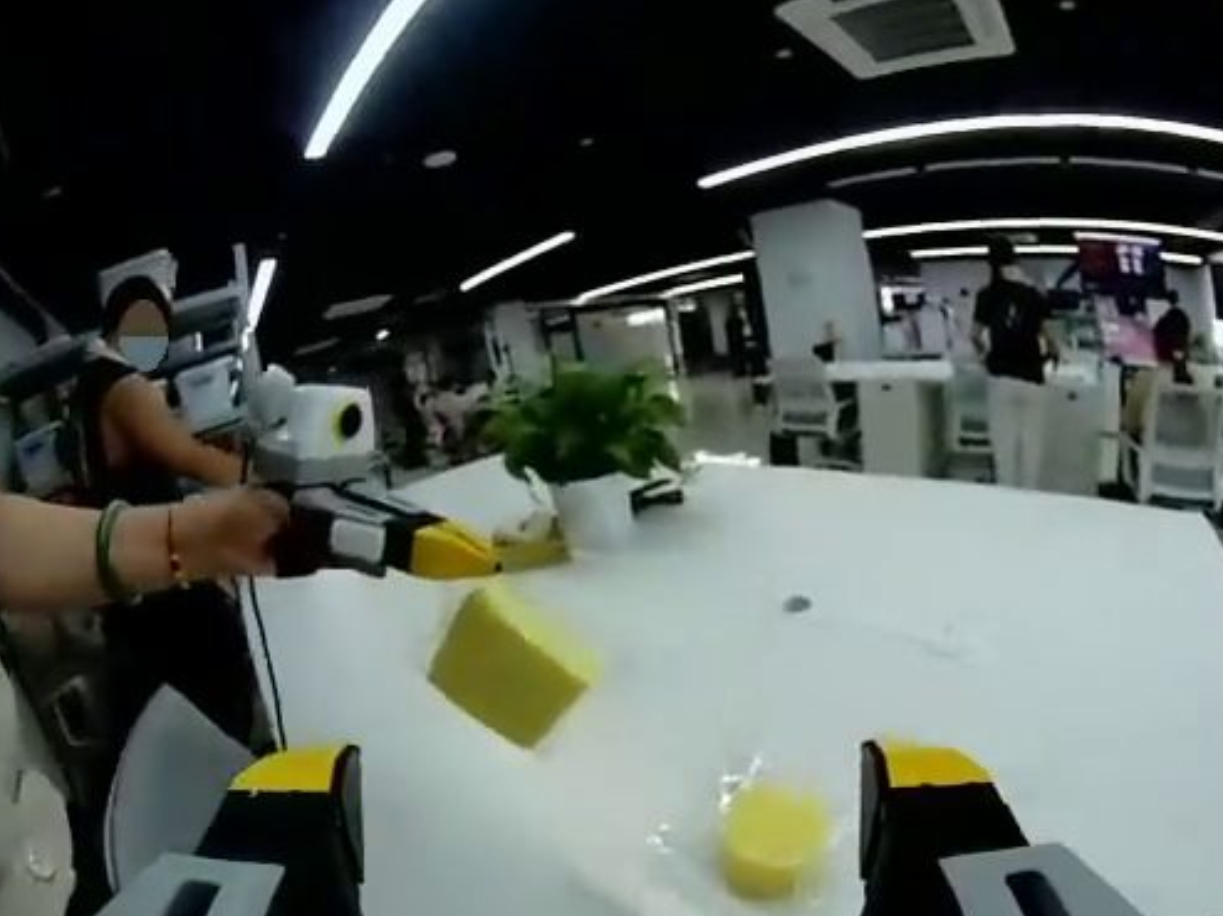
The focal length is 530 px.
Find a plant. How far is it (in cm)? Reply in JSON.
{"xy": [600, 419], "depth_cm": 87.9}
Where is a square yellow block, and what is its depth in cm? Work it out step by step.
Location: (508, 664)
Edge pixels: (450, 621), (567, 710)
Apparent size = √((567 − 450)² + (710 − 621)²) = 147 px
True size ≈ 8.5 cm
Depth = focal length × true size / apparent size = 530 × 8.5 / 147 = 30.6 cm
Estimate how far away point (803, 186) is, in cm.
442.3
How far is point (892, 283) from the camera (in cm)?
466.5
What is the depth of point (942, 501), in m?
0.842
